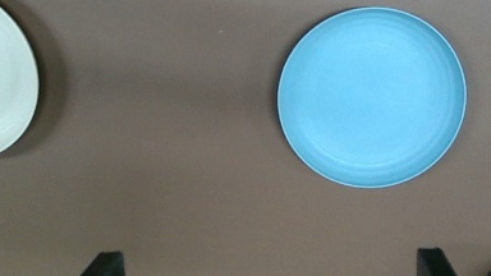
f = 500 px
Is the blue plate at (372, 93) less than 180 millimetres away from the gripper tips or not? Return a boolean.

False

